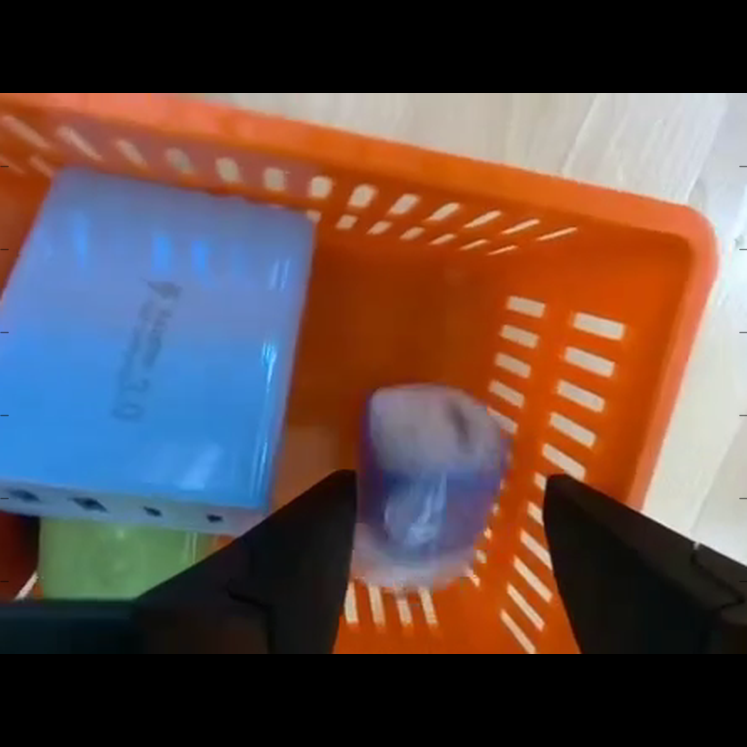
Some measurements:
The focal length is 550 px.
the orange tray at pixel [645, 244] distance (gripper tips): 2 in
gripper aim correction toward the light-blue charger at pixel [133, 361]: 2 in to the left, then 1 in up
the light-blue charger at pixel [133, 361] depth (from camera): 3 in
